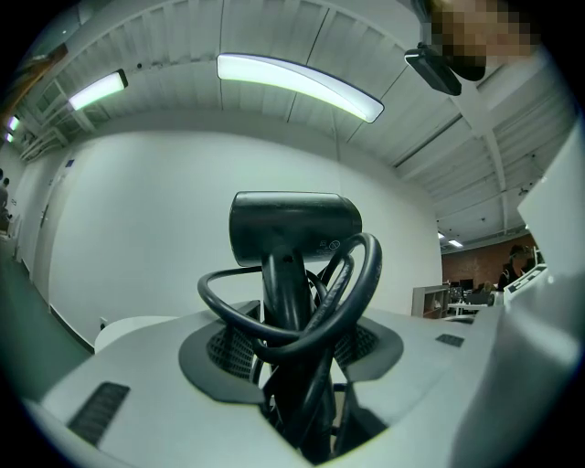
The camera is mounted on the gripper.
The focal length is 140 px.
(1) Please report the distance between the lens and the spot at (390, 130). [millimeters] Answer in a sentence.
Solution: Seen from the camera, the spot at (390, 130) lies at a depth of 1201 millimeters.
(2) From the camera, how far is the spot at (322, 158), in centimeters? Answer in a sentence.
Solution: The range from the camera to the spot at (322, 158) is 125.6 centimeters.
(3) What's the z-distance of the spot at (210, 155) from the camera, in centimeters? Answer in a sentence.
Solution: The depth of the spot at (210, 155) is 96.4 centimeters.
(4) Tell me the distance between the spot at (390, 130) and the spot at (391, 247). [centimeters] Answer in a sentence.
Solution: The segment joining the spot at (390, 130) and the spot at (391, 247) has a length of 137.5 centimeters.
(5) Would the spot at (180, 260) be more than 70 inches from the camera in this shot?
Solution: nope
